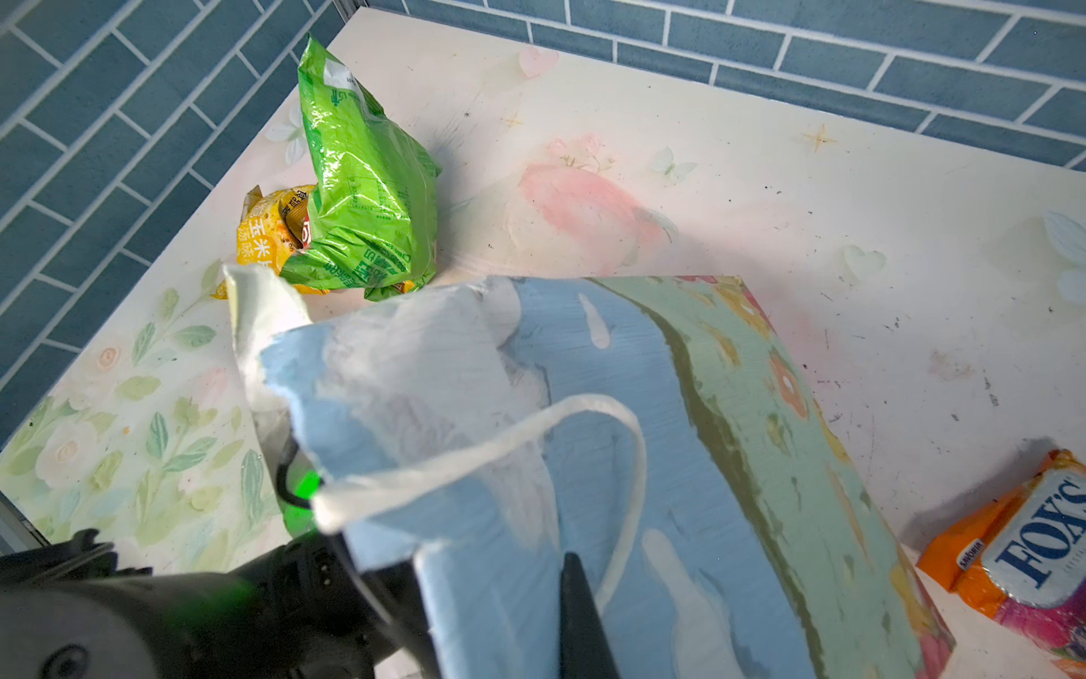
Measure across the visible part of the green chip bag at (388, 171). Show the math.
Physical size ~ 10.5 cm
Opposite edges: (313, 165), (437, 176)
Size in pixels = sqrt((437 - 313)**2 + (176 - 165)**2) = 124 px
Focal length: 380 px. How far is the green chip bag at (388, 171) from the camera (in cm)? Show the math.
Distance from the camera = focal length * physical size / size in pixels = 380 * 10.5 / 124 = 32.2 cm
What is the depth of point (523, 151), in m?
0.44
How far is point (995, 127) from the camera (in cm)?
36.6
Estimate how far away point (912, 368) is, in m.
0.31
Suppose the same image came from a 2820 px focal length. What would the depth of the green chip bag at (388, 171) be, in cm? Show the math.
Distance from the camera = focal length * physical size / size in pixels = 2820 * 10.5 / 124 = 238.8 cm
